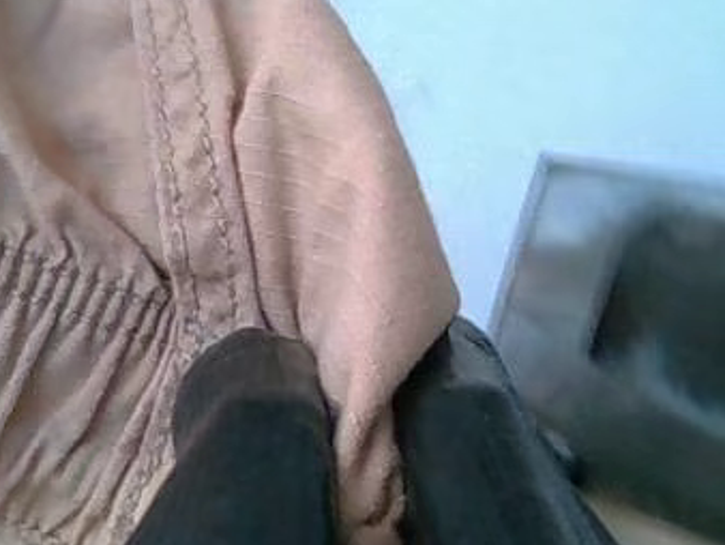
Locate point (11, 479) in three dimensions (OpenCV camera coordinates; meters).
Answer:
(-0.042, 0.025, 0.101)

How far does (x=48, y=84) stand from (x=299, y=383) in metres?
0.058

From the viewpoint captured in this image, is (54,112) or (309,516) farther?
(54,112)

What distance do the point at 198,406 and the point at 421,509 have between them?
19 millimetres

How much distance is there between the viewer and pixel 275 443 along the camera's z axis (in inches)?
2.47

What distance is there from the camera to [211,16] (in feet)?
0.331

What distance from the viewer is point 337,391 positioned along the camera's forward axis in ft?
0.247

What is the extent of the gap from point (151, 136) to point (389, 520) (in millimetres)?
54

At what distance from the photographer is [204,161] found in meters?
0.097

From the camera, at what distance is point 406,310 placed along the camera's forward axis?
0.259 feet

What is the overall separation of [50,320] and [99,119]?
0.083 feet

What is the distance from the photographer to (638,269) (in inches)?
18.52

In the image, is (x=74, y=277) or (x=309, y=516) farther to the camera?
(x=74, y=277)

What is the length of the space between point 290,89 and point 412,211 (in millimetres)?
21

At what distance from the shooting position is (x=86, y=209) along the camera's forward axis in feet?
0.336

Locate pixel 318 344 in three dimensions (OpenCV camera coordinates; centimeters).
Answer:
(-0.4, 0.7, 8.4)

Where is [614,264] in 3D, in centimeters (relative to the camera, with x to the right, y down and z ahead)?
(13.3, -0.4, 47.8)

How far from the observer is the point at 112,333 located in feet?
0.332

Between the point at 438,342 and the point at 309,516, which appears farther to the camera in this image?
the point at 438,342

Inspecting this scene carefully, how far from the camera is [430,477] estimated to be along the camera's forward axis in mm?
66

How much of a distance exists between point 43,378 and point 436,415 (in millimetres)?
53
